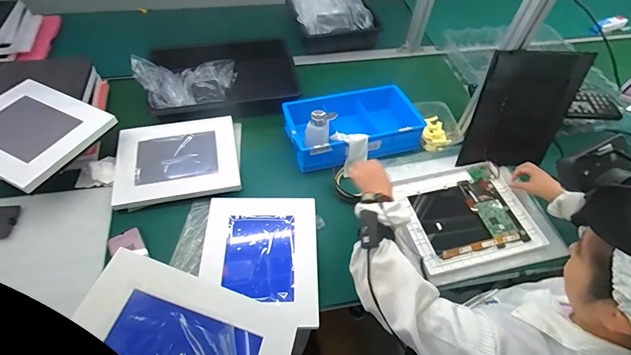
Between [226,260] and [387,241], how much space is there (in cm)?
34.7

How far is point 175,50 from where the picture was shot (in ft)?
3.50

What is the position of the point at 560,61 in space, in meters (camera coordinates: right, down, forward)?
(0.530, -0.250, 0.754)

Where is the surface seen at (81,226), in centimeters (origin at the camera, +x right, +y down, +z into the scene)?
(-54.6, 11.6, 77.3)

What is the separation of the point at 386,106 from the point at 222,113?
489mm

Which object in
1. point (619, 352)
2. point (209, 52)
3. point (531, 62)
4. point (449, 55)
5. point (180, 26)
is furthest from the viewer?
point (180, 26)

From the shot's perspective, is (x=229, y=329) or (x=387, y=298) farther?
(x=387, y=298)

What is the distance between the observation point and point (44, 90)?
2.984 ft

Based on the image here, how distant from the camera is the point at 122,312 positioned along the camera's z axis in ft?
1.48

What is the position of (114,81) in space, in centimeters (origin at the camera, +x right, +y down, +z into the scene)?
(-65.8, -31.1, 110.9)

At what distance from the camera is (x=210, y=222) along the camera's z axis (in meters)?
0.79

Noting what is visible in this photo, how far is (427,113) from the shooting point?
3.611 feet

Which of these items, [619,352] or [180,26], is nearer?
[619,352]

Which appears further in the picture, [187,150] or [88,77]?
[88,77]

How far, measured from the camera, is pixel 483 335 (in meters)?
0.49

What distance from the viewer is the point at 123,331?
17.34 inches

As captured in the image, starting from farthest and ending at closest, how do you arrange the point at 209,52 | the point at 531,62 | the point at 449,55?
the point at 449,55, the point at 209,52, the point at 531,62

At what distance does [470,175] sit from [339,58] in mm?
631

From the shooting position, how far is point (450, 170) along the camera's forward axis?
2.923ft

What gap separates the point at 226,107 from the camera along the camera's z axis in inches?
39.00

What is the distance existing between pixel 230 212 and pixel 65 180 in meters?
0.44

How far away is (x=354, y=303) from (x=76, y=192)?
73.0cm

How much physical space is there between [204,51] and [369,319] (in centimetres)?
118.0
